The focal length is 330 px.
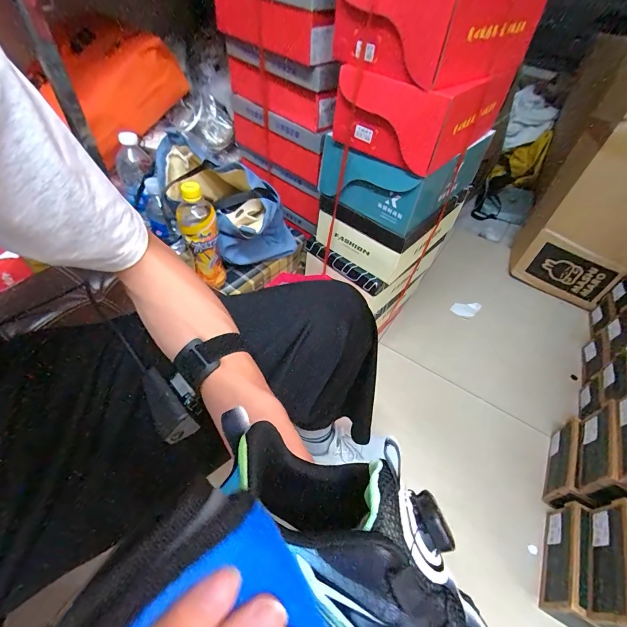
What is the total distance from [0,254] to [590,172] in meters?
1.52

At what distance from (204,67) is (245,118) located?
0.913 feet

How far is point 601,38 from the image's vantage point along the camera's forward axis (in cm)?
95.3

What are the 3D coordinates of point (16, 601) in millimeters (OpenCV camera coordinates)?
(-253, 246, 282)

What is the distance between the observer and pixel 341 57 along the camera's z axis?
21.08 inches

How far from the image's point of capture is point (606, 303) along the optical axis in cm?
105.7

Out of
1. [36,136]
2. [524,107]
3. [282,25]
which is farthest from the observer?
[524,107]

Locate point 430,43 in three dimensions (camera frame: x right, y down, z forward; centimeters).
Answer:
(17.6, -40.7, 49.8)

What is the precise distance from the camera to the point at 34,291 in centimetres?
60.6

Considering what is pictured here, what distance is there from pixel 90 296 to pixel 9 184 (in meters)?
0.44

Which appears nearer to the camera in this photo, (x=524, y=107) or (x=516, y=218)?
(x=524, y=107)

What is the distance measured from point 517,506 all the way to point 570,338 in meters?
0.57

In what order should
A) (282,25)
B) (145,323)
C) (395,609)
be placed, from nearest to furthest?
(395,609)
(145,323)
(282,25)

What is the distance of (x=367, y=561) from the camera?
0.448 feet

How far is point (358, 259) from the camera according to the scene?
28.21 inches

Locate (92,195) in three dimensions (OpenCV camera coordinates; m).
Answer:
(-0.176, -0.094, 0.263)

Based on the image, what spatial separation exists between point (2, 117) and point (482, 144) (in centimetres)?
73.5

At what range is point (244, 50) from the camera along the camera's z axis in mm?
727

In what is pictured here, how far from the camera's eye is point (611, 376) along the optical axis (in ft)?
2.77

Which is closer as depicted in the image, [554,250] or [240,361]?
[240,361]

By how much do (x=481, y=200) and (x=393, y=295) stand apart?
906 millimetres

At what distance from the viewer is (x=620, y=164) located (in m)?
0.96

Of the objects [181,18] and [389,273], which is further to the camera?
[181,18]
